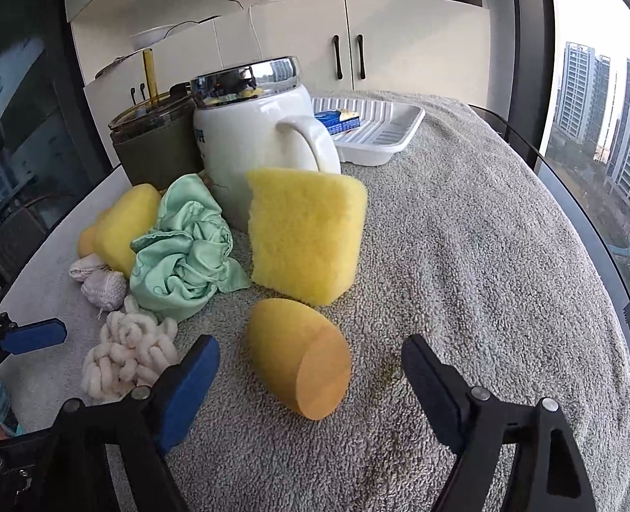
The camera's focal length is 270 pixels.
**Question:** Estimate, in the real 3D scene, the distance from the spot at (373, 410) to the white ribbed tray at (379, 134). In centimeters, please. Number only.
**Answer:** 32.2

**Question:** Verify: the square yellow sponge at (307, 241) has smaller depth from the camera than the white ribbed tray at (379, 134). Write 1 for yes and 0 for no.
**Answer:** 1

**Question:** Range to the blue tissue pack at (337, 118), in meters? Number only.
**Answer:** 0.316

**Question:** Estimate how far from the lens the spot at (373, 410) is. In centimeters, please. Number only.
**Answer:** 10.6

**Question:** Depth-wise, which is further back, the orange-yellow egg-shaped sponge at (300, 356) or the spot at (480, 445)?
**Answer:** orange-yellow egg-shaped sponge at (300, 356)

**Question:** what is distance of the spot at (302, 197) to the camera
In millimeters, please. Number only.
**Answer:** 128

